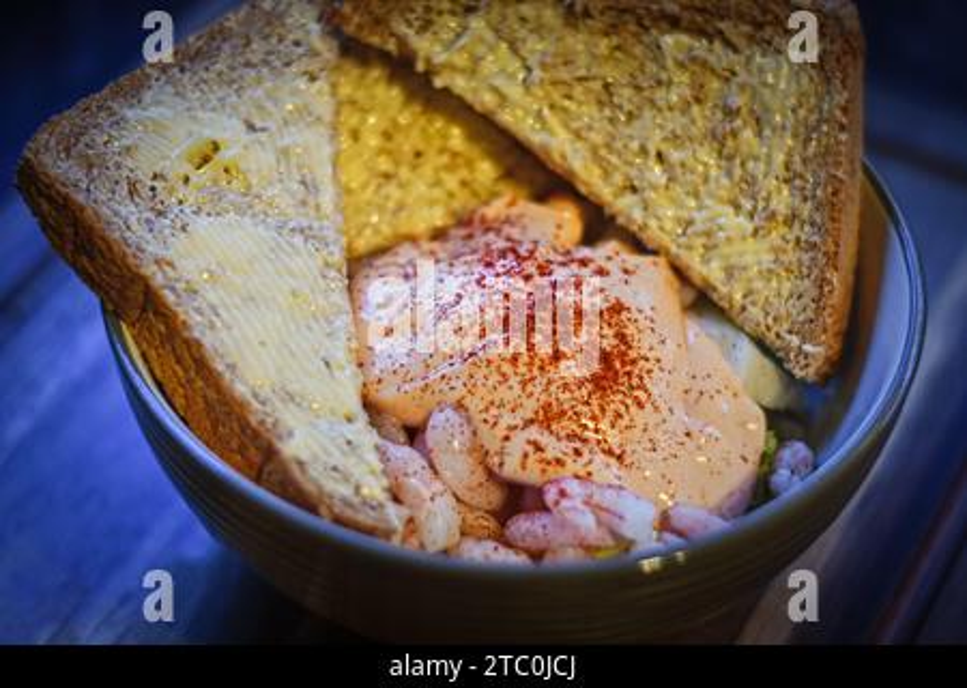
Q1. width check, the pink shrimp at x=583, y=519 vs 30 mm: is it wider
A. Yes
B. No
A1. B.

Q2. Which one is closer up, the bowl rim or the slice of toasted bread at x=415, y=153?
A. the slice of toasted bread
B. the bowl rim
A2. B.

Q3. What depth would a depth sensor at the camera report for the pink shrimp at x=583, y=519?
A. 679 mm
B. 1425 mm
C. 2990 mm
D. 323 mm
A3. D.

